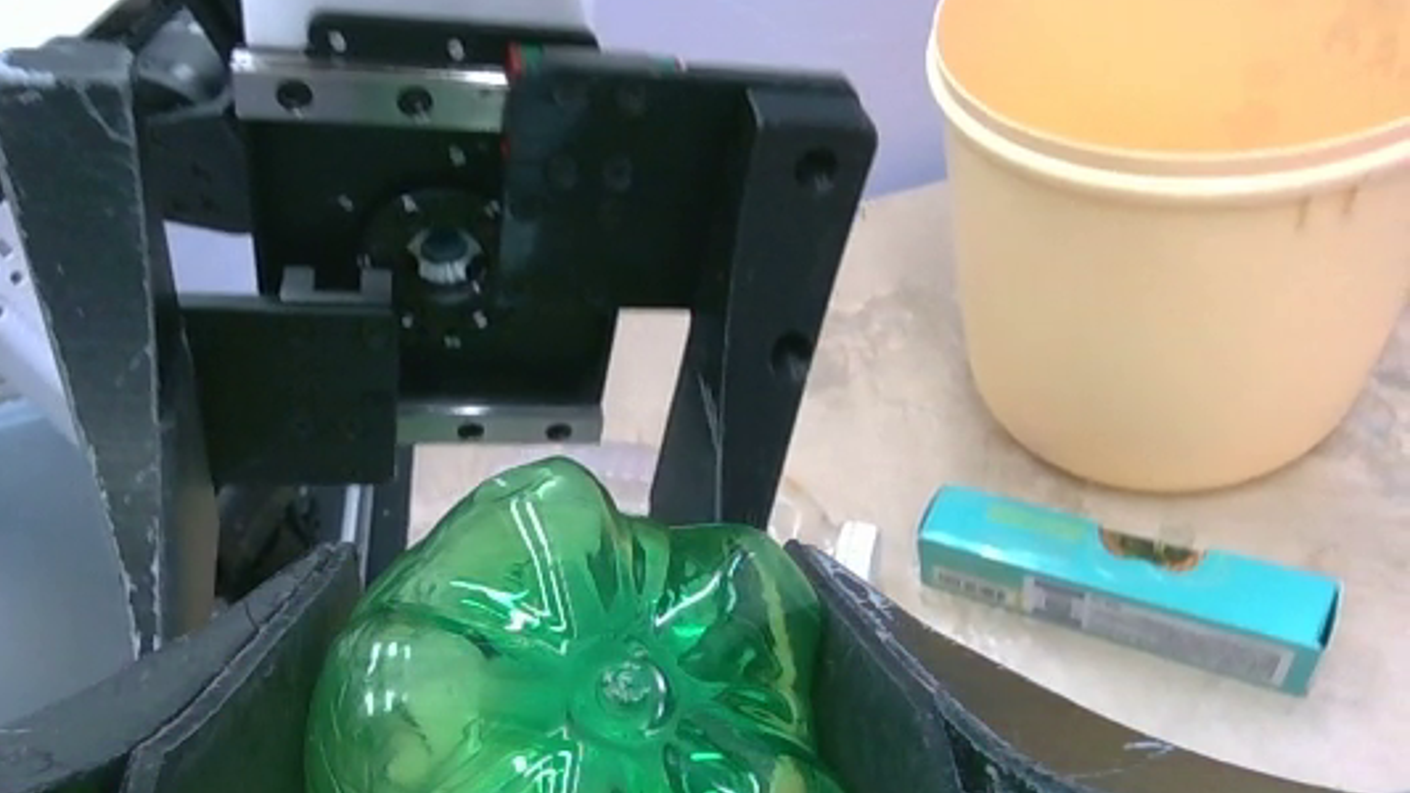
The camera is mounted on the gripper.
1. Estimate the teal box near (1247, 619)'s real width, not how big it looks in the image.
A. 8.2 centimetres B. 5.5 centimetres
B
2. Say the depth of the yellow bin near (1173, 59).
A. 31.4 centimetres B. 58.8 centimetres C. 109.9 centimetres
B
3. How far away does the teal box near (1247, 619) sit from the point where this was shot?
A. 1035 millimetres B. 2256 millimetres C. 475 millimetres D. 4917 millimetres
C
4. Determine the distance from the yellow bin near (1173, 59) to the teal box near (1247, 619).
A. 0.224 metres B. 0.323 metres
B
